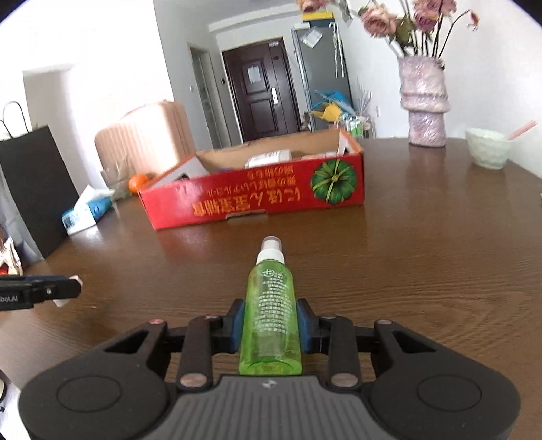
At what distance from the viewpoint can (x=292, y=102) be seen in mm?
4435

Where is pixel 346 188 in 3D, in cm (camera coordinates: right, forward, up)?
(9.3, 31.1, 4.0)

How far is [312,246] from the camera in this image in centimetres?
26.2

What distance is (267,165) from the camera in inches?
12.24

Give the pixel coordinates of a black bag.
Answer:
(35,188)

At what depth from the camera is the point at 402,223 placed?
0.871 feet

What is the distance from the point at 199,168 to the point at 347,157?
34.8 centimetres

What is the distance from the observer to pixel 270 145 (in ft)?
1.692

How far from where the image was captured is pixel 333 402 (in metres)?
0.044

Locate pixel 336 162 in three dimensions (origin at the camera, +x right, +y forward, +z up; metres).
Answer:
(0.078, 0.297, 0.069)

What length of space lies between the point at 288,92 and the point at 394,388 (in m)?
4.953

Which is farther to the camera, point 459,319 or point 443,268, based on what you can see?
point 443,268

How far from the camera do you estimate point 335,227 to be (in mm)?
285

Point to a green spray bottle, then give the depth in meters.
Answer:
(270, 315), 0.116 meters

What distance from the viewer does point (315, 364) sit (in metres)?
0.134

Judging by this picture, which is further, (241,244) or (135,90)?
(135,90)

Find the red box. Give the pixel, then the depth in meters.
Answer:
(255, 199), 0.336 meters

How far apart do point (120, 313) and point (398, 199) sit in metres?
0.365

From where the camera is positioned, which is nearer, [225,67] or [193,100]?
[193,100]

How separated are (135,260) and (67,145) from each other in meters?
4.083
